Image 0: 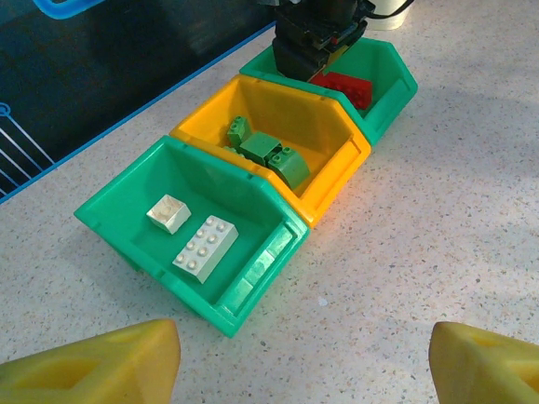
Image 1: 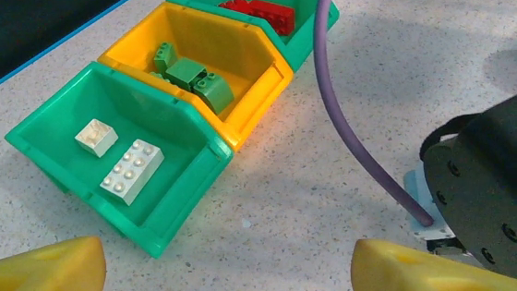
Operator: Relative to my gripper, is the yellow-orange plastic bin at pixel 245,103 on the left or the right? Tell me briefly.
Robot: Hmm, right.
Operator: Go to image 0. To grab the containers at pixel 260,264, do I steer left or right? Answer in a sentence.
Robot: I'd say left.
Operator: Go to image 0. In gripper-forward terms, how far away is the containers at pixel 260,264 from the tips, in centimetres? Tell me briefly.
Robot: 18.9 cm more.
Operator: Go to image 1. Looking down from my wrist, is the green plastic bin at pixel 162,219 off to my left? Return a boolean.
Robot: true
